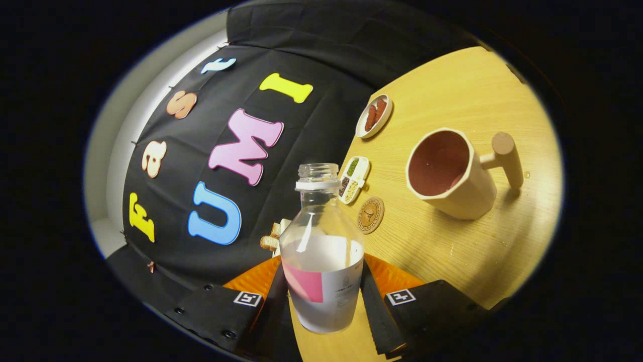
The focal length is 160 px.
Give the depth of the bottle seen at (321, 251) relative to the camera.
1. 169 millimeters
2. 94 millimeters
2

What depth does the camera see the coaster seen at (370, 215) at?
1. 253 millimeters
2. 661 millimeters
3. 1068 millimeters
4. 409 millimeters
4

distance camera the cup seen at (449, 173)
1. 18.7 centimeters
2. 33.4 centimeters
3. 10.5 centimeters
1

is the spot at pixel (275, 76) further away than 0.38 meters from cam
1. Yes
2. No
1

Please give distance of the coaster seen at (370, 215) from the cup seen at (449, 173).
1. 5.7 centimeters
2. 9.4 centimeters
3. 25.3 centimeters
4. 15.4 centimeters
3

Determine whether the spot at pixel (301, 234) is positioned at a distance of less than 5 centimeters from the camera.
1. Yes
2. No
2

